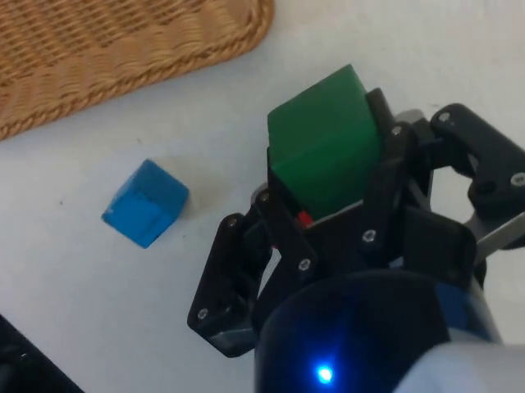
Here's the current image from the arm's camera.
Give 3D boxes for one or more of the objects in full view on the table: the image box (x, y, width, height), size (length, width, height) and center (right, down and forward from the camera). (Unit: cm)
1. blue cube: [102, 160, 87, 88]; [5.2, 5.1, 4.9]; [-10.4, 0.4, 45.2] cm

